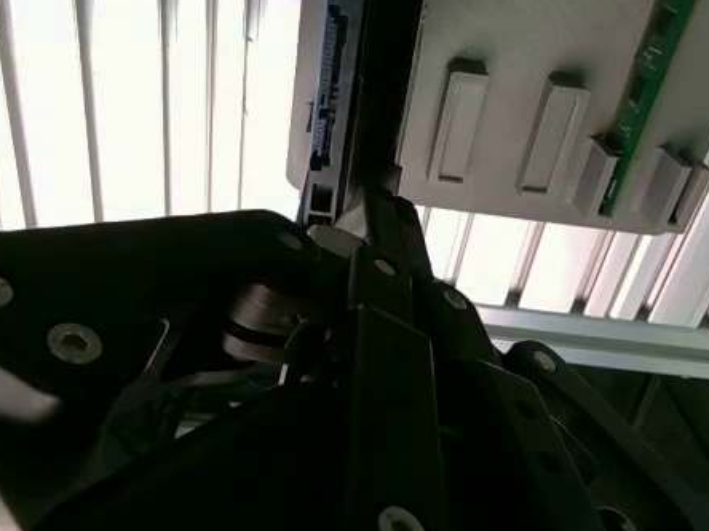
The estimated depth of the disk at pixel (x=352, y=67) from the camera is 15 cm.
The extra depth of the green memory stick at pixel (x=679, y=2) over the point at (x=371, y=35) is 12 cm.
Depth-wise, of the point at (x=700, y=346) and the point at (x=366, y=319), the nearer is the point at (x=366, y=319).
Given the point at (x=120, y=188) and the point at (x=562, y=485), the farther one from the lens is the point at (x=120, y=188).
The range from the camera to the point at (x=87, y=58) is 30 cm.
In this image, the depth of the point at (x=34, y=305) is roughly 8 cm.
